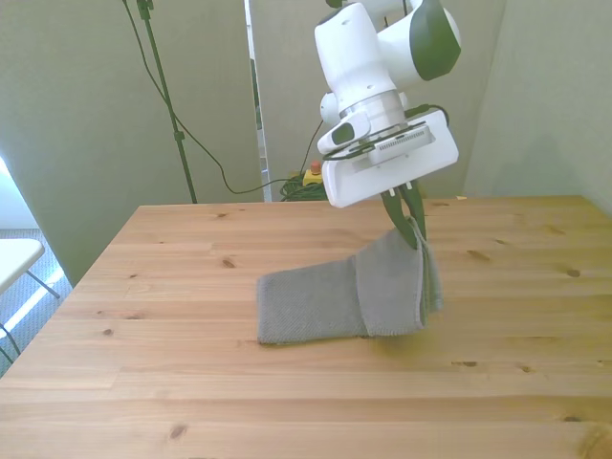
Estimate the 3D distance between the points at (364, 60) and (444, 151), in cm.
17.0
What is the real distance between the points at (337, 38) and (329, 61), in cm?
2.9
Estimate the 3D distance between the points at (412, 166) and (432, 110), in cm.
9.2
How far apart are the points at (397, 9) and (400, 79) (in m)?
0.209
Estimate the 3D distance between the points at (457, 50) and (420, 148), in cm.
14.5
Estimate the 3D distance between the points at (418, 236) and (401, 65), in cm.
24.9
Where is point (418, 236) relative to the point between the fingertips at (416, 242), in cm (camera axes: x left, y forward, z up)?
-0.1, -0.7, 0.9
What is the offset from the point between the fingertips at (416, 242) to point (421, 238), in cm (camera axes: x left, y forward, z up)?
-0.4, -1.1, 0.6
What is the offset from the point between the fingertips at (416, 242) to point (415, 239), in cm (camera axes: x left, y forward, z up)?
0.5, -1.2, 0.5
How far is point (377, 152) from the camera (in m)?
0.535
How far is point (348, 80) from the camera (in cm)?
50.6
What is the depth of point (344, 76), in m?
0.505
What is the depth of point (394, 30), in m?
0.546
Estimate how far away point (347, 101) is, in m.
0.515
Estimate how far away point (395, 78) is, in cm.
56.2
